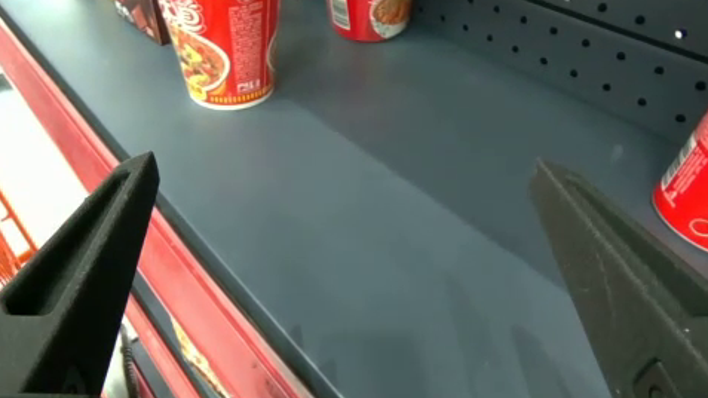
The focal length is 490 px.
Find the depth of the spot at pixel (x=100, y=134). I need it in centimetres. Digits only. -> 32.3
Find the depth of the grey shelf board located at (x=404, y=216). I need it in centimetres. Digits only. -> 26.9
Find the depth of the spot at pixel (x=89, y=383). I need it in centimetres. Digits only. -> 8.1
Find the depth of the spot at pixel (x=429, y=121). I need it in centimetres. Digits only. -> 32.4
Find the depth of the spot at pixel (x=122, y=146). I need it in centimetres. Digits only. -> 30.3
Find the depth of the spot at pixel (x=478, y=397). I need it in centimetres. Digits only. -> 20.6
